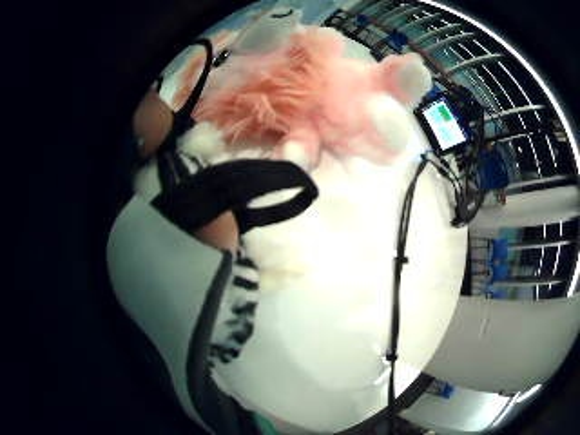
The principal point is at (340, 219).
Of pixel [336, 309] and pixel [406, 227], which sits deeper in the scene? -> pixel [406, 227]
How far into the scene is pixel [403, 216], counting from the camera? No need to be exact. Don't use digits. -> eighteen centimetres
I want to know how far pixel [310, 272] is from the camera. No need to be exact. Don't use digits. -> twelve centimetres
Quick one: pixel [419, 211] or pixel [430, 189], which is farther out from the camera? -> pixel [430, 189]
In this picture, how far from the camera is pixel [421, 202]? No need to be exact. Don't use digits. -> twenty-two centimetres
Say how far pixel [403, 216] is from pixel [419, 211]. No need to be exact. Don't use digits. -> five centimetres
